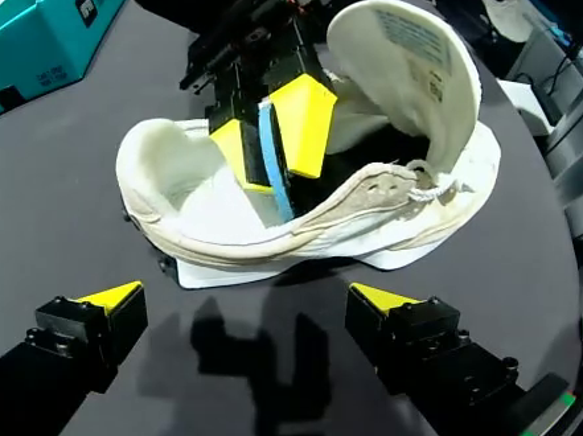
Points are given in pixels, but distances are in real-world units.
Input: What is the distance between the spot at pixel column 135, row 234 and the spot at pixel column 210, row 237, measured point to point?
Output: 124 mm
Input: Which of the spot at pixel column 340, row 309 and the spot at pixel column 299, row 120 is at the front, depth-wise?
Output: the spot at pixel column 299, row 120
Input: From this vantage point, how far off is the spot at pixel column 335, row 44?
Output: 111 mm
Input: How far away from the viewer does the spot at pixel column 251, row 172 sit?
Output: 127 mm
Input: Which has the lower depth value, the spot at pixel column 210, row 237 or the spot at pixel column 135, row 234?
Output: the spot at pixel column 210, row 237
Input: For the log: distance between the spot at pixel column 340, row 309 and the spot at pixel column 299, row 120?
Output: 142 mm
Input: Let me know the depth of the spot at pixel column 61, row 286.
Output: 184 mm
